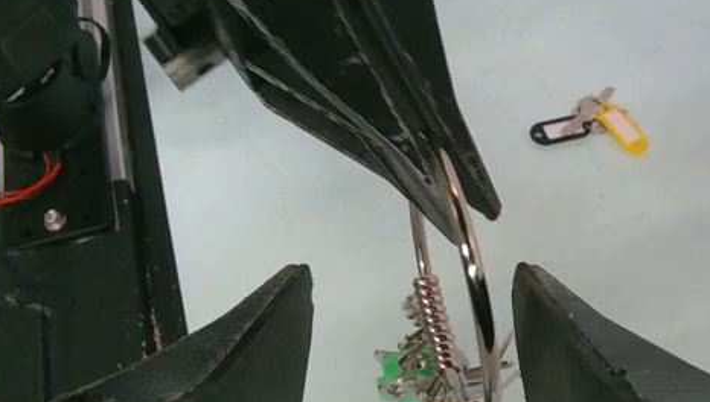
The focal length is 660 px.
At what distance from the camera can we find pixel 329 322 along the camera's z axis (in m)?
0.423

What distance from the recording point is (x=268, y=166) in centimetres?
49.2

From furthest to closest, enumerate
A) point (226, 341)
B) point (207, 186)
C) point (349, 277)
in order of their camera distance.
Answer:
point (207, 186), point (349, 277), point (226, 341)

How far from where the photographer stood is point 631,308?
41.5cm

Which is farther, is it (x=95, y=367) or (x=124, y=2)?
(x=124, y=2)

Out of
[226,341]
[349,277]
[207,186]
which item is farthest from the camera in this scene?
[207,186]

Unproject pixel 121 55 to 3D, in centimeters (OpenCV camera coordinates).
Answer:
(-19.2, -12.1, 56.2)

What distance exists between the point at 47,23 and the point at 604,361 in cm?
41.2

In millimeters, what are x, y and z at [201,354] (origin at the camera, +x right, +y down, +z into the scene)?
(-21, 22, 94)

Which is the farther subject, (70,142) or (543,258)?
(70,142)

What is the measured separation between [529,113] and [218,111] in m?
0.243

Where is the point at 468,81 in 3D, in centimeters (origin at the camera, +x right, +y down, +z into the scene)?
(9.3, -9.7, 52.8)

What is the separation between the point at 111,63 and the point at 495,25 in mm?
322

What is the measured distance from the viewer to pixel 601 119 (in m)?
0.493

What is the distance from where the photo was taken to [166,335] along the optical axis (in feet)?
1.402

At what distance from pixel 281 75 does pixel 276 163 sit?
0.313m

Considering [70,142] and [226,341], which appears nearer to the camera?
[226,341]

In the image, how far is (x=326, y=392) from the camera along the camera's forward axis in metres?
0.399

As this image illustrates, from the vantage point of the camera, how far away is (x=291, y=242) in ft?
1.495

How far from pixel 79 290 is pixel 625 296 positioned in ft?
1.170

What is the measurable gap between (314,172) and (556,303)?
1.254 feet

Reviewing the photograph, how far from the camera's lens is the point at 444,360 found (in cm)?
19.5

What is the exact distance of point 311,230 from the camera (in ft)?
1.508
